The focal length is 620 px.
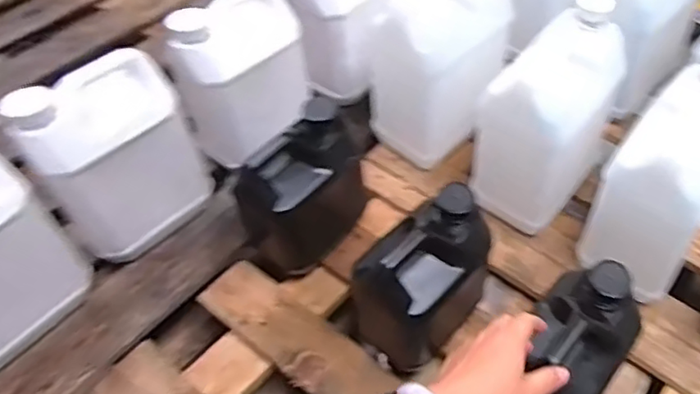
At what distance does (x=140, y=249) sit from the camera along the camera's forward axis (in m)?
0.902

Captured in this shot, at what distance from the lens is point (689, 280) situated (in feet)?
3.139

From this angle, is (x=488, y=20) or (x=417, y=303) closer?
(x=417, y=303)

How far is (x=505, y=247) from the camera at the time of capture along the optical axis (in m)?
0.865

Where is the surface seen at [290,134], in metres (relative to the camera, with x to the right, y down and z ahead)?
(-0.065, -0.076, 0.762)

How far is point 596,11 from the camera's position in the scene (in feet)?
2.317

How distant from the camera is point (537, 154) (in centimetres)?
75.9

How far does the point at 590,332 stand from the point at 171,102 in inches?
21.86

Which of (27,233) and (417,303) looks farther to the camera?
(27,233)

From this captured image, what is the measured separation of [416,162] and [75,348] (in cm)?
49.1

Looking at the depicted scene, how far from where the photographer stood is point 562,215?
87.2 centimetres

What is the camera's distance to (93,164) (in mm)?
772

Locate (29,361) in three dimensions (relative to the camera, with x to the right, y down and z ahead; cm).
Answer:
(-36.2, 18.8, 84.4)

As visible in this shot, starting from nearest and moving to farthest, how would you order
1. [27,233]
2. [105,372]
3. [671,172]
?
[671,172] < [27,233] < [105,372]

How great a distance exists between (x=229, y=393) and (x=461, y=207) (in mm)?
372

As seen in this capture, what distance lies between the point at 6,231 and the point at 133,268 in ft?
0.646

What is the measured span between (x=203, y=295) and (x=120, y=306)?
100mm

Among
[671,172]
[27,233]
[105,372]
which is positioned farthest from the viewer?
[105,372]

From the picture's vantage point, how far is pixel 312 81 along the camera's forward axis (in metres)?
0.968

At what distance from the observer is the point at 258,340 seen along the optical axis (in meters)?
0.823

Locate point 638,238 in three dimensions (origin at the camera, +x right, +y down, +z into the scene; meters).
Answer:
(0.327, 0.049, 0.656)

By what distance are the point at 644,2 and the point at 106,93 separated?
73.8cm
